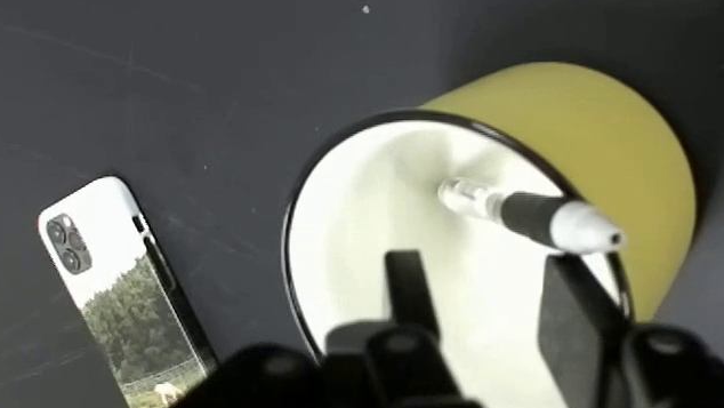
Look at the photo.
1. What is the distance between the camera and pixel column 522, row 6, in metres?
0.266 m from the camera.
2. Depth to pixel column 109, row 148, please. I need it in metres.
0.401 m.
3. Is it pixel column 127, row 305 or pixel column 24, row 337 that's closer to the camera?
That would be pixel column 127, row 305.
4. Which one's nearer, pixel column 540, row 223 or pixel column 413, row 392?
Pixel column 413, row 392 sits closer.
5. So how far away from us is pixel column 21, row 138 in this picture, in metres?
I'd say 0.438 m.
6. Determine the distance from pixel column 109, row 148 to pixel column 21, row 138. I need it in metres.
Roughly 0.069 m in a straight line.
